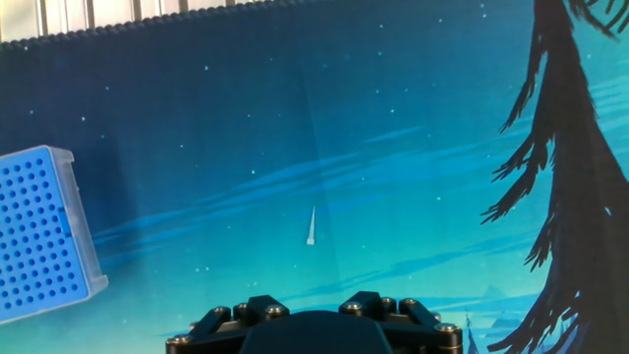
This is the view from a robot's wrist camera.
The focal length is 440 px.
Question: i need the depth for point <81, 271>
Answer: 13.4 inches

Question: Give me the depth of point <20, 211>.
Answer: 13.4 inches

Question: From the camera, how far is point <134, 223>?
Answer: 14.9 inches

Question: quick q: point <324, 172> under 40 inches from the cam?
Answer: Yep

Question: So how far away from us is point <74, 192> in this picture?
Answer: 14.4 inches

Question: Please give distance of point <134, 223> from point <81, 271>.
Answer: 2.2 inches

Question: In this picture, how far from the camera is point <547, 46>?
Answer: 15.0 inches

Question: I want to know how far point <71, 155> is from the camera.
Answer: 14.7 inches

